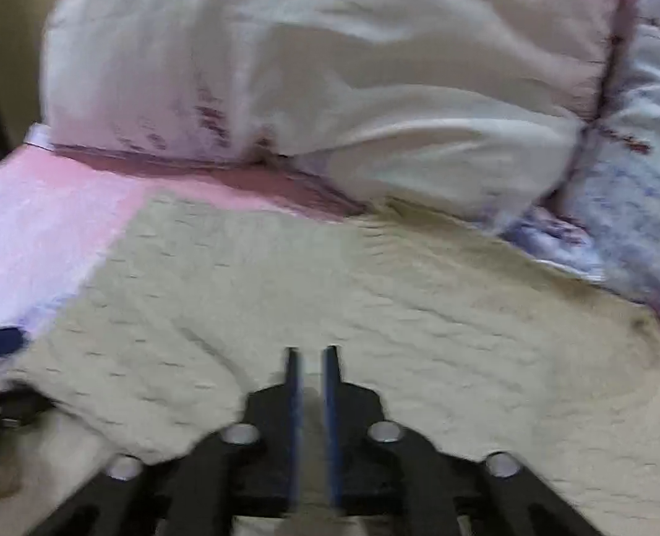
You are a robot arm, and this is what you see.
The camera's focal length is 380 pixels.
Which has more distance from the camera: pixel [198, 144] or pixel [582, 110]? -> Farther: pixel [198, 144]
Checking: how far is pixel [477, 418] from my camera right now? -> Somewhere near 157 mm.
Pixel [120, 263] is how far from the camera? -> 216 mm or so.
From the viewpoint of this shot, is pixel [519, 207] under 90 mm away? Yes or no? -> no
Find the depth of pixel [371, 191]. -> About 233 mm.
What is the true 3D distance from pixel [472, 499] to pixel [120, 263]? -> Approximately 228 mm.
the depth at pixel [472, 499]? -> About 63 mm.
